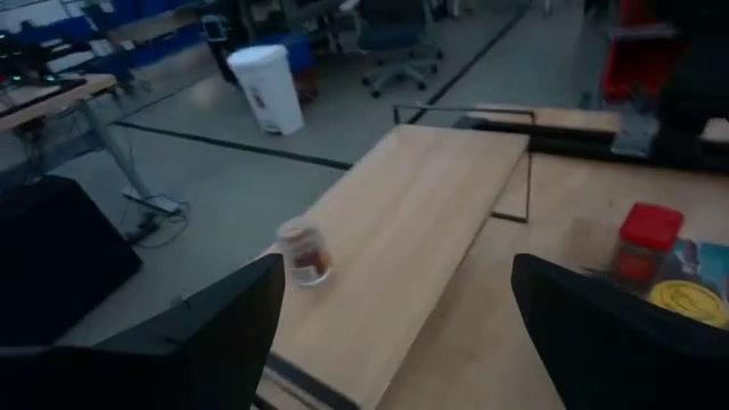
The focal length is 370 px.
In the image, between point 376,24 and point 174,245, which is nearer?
point 174,245

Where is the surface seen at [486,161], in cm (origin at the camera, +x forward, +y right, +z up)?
(45.3, 14.8, 5.8)

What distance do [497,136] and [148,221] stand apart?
2279 millimetres

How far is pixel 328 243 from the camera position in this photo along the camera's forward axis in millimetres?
390

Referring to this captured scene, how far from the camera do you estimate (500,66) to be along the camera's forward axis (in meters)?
3.079

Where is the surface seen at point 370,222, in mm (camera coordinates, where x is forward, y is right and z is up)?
(405, 4, -16)

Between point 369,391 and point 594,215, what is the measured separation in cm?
45.4

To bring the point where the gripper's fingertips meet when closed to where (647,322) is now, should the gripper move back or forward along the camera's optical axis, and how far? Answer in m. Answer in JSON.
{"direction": "back", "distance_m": 0.044}

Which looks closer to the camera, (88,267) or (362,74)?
(88,267)

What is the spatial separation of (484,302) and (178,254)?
1.871 metres

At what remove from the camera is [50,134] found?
2.036 m

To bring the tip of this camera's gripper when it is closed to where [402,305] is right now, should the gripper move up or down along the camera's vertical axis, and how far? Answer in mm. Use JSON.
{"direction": "down", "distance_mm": 63}

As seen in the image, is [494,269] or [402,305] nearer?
[402,305]

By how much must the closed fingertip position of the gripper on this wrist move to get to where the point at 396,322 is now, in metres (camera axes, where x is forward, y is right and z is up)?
(0.187, 0.014, -0.073)

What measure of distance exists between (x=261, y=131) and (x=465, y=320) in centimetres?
284.0

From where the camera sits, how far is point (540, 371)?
15.10 inches

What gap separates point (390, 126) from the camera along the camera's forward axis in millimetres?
2617

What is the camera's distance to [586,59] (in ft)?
9.403

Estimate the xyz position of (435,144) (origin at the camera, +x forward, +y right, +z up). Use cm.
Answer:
(51.0, 9.5, 8.9)

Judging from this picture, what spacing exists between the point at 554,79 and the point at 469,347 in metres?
2.842

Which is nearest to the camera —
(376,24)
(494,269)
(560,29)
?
(494,269)

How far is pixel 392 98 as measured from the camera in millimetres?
3003

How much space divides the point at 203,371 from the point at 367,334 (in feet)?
0.793

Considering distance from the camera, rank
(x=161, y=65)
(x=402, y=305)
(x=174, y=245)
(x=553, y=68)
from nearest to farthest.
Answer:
1. (x=402, y=305)
2. (x=174, y=245)
3. (x=553, y=68)
4. (x=161, y=65)

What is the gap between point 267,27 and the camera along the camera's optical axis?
3.385 metres

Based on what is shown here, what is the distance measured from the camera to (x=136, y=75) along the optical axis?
4734mm

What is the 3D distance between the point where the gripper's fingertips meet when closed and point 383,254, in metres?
0.254
